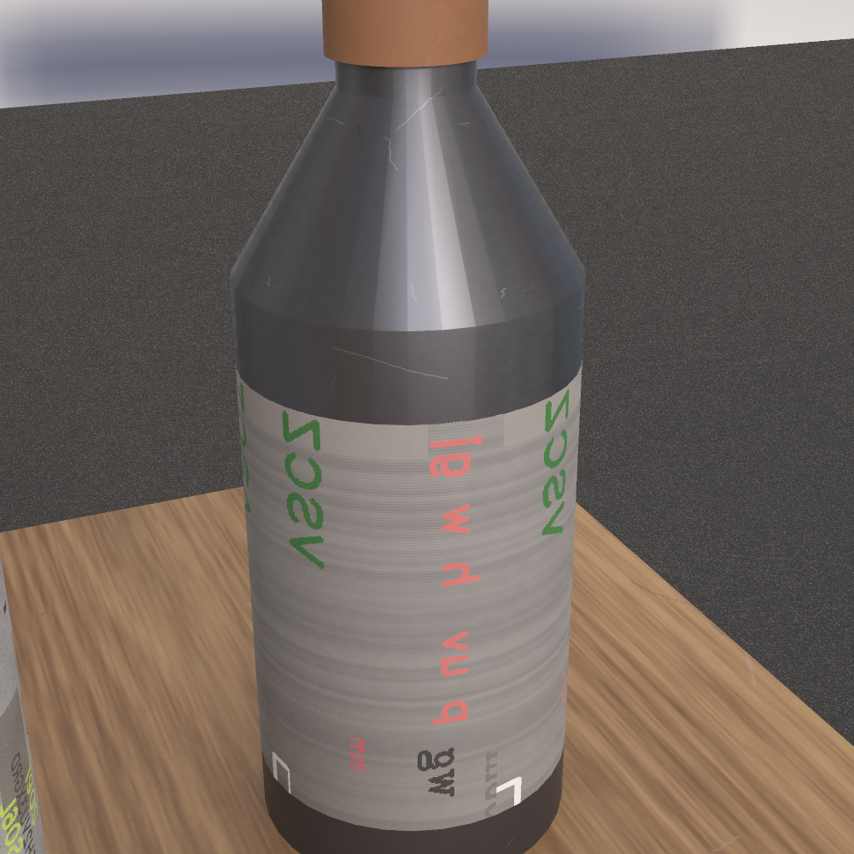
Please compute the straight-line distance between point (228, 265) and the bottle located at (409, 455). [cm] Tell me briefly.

Best guess: 268.3 cm.

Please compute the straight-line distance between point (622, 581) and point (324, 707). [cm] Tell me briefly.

Best guess: 14.8 cm.

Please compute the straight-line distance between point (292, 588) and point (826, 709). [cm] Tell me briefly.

Best guess: 130.8 cm.

